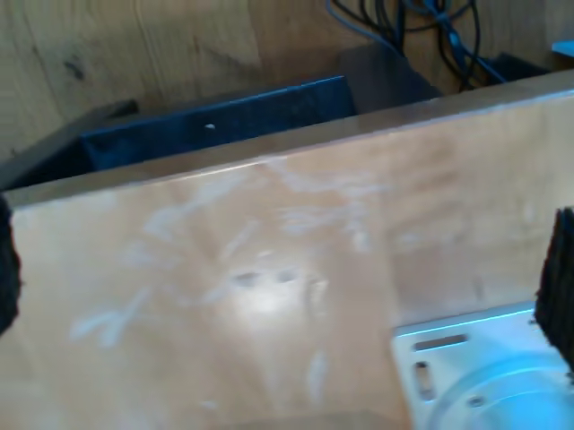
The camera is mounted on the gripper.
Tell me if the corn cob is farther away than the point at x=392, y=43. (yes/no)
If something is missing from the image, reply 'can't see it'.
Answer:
can't see it
What distance is the point at x=275, y=169 from the camera at? (in cm) Roughly is fine. Just the number.
Answer:
28
Is the separation between the point at x=91, y=415 and the camera under 20 centimetres? (yes/no)
Answer:
no
How much distance separates the camera from the white base plate? (in cm) Roughly is fine. Just the number. If something is missing from the image, reply 'can't see it'.
Answer:
31
